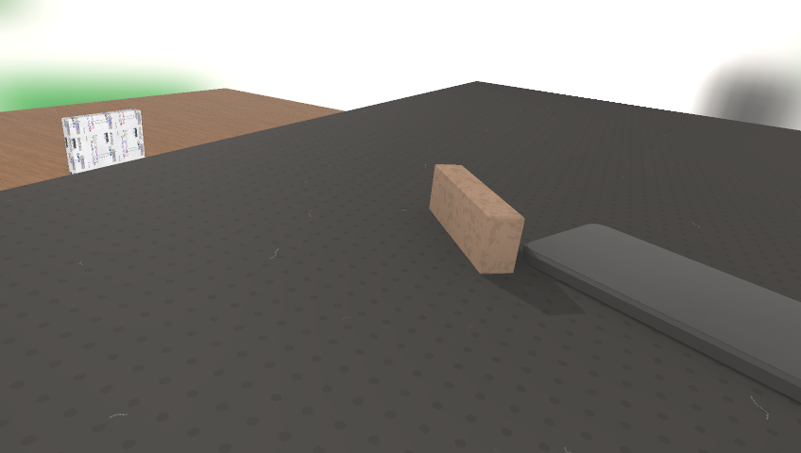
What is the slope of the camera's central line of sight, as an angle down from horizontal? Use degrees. Approx. 22 deg.
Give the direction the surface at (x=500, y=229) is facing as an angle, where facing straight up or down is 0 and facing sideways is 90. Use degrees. Approx. 90 deg.
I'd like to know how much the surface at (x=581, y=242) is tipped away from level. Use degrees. Approx. 0 deg.
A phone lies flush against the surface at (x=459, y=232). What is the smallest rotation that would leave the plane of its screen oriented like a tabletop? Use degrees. Approx. 90 deg.
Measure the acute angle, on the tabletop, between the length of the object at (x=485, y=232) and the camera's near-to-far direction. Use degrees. Approx. 16 deg.
